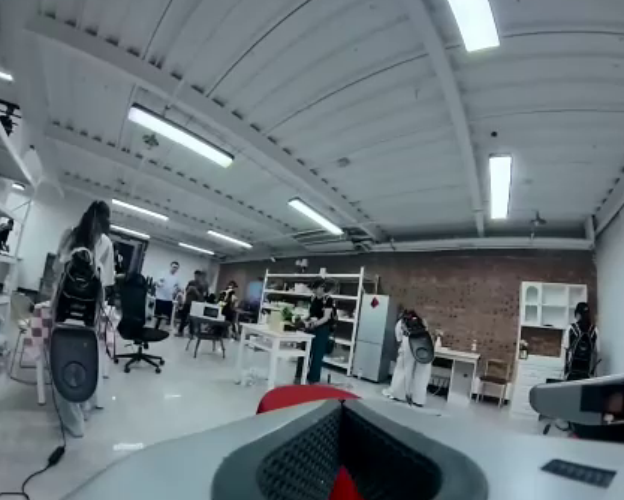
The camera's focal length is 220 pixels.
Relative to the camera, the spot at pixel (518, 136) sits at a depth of 153 cm.
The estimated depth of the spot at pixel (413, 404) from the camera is 225 cm.
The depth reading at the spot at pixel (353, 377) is 340 cm.
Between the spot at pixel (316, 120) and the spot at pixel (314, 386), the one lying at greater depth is the spot at pixel (316, 120).
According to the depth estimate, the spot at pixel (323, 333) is 286 cm from the camera.
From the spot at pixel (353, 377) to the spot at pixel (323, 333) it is 133 cm.
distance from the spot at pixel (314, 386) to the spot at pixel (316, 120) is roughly 229 cm
